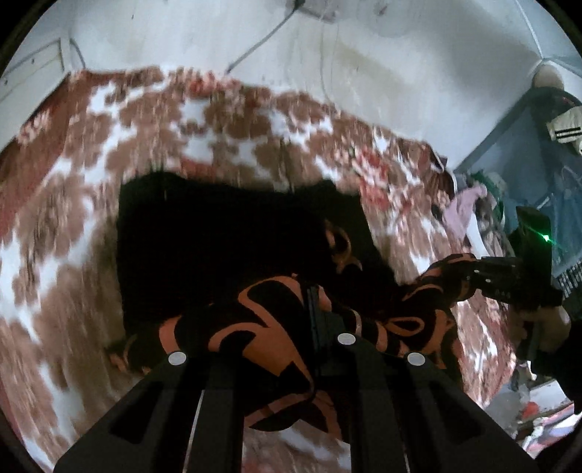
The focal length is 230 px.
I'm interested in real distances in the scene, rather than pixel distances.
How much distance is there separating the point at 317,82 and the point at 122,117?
71.2cm

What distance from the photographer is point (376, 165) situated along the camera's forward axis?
0.829 meters

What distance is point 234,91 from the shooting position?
0.657 meters

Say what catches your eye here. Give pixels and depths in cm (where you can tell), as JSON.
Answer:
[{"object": "white wall", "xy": [329, 53], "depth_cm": 63.4}, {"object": "floral bed cover", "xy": [71, 219]}]

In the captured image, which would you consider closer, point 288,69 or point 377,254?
point 377,254

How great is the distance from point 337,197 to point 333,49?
0.596 m

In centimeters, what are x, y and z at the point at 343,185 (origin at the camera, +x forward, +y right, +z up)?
(67.9, 16.4, 16.0)

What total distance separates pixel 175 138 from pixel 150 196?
22.2 centimetres

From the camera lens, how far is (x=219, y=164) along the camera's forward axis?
19.84 inches

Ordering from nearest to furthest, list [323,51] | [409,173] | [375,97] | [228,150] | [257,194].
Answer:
[257,194] → [228,150] → [323,51] → [375,97] → [409,173]

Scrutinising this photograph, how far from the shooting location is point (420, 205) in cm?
85.3

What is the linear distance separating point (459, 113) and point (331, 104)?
0.733 metres

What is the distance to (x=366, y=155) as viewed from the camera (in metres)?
0.821

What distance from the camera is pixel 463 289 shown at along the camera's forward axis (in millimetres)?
221

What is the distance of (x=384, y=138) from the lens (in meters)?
0.896

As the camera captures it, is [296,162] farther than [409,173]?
No

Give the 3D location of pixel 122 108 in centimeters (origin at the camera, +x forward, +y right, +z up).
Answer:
(45.0, -50.3, 38.2)

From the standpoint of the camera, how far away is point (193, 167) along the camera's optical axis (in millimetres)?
465
